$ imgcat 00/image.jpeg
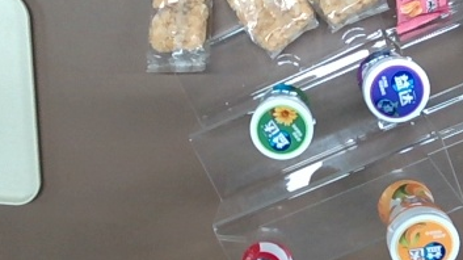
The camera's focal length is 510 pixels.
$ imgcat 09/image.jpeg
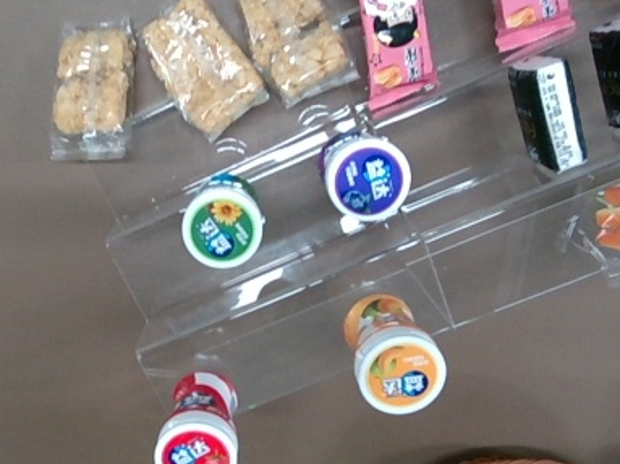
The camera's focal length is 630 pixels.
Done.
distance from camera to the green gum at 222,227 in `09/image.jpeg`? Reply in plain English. Looking through the camera, the green gum at 222,227 in `09/image.jpeg` is about 43 cm away.
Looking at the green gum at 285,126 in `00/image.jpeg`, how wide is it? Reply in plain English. To fit around the green gum at 285,126 in `00/image.jpeg`, the fingers should spread 6 cm.
